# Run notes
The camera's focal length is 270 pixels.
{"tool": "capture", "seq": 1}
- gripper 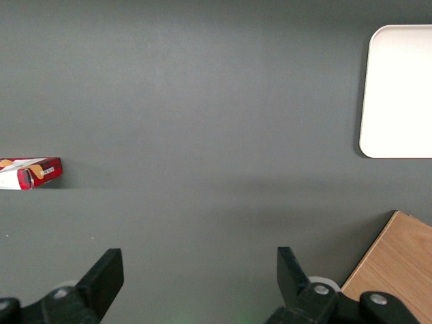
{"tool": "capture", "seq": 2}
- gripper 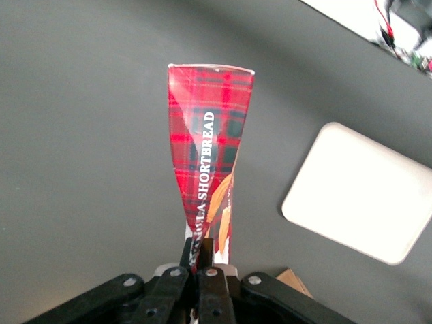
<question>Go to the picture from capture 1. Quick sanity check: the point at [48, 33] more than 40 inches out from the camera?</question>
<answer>nope</answer>
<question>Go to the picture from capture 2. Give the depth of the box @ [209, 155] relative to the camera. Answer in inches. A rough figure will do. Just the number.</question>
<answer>5</answer>
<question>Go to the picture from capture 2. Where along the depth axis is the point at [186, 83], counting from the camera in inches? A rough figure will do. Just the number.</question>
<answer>5</answer>
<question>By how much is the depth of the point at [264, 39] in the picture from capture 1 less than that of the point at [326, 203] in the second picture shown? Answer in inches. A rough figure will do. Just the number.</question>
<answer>5</answer>
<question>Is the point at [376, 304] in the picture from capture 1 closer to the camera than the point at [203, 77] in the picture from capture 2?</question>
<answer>yep</answer>
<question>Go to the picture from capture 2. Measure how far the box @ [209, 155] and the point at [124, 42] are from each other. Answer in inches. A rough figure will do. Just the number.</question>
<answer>22</answer>
